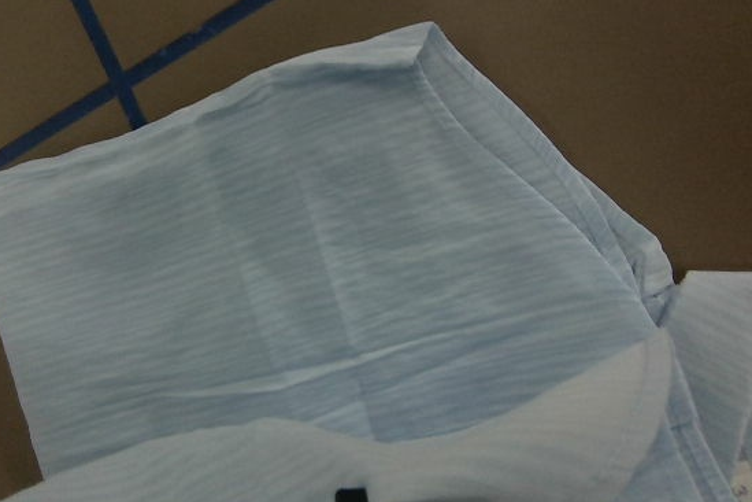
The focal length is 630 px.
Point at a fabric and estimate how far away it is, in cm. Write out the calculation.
Position in the image: (348, 247)
Edge pixels: (12, 372), (580, 174)
Span in pixels = √((580 − 12)² + (372 − 174)²) = 602 px
Physical span ≈ 32.8 cm
Distance = focal length × physical span ÷ span in pixels = 630 × 32.8 ÷ 602 = 34.3 cm
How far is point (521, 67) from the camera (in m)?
0.302
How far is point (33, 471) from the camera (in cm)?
36.7
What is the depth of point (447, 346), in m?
0.309
